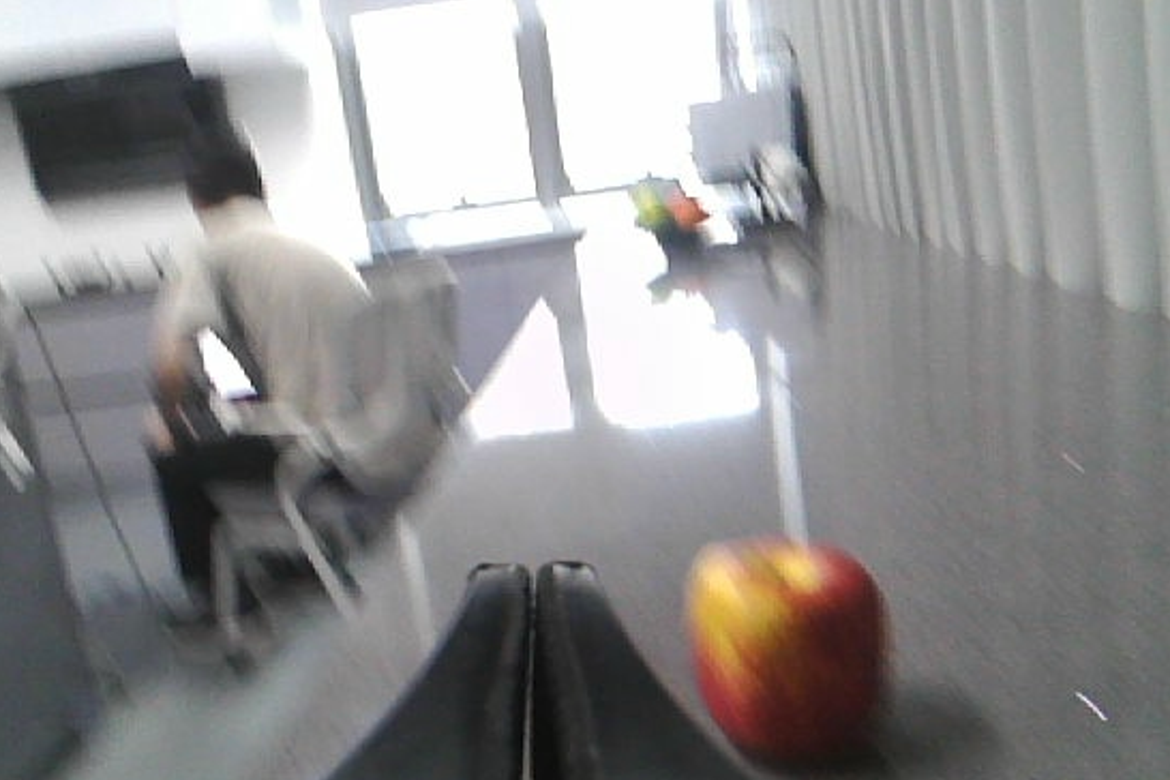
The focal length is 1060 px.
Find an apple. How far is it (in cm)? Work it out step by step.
Pixel: (785, 613)
Endpoints: (786, 541), (786, 759)
Size in pixels = 759 - 541 = 218 px
Actual size ≈ 7.8 cm
Depth = focal length * actual size / size in pixels = 1060 * 7.8 / 218 = 37.9 cm
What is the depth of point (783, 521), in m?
0.620
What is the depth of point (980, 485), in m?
0.630
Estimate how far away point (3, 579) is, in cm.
215.4
